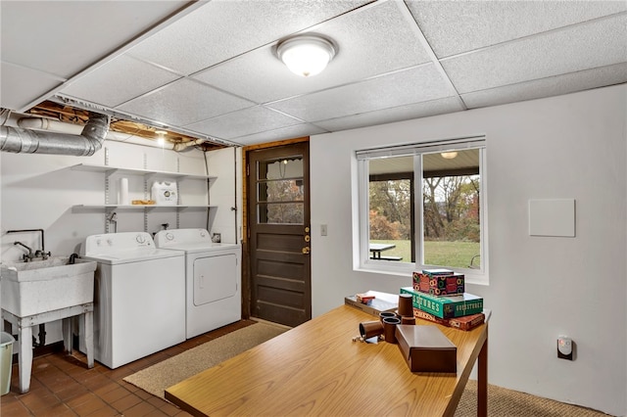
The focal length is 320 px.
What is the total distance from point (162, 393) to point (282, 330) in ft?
4.74

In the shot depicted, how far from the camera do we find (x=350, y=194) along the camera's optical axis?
3248mm

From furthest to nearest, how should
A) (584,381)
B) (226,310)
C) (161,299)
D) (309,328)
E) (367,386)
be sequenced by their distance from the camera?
(226,310)
(161,299)
(584,381)
(309,328)
(367,386)

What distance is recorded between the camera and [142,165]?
3.86 m

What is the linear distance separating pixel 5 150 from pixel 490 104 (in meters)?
3.80

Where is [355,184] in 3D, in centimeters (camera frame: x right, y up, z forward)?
(43, 25, 331)

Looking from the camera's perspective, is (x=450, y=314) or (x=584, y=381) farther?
(x=584, y=381)

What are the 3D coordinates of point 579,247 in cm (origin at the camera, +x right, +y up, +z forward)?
(185, -27, 225)

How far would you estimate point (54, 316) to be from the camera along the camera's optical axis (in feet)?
8.66

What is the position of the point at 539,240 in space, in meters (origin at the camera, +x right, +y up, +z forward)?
(1.67, -0.23, 2.39)

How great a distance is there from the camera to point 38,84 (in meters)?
1.95

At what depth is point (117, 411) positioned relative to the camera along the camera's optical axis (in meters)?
2.24

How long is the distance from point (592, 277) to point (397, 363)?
1864 millimetres

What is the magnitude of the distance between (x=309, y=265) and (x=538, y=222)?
2138 millimetres

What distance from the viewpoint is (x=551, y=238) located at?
92.4 inches

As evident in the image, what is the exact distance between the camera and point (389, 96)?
2.31 metres

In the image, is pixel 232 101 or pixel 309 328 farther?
pixel 232 101

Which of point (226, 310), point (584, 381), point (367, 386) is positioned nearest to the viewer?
point (367, 386)

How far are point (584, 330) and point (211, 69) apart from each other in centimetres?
297

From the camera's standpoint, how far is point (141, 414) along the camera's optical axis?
2.22m

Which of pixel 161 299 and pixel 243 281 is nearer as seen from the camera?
pixel 161 299

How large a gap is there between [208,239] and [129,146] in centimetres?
144

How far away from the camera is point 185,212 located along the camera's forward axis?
4312 mm
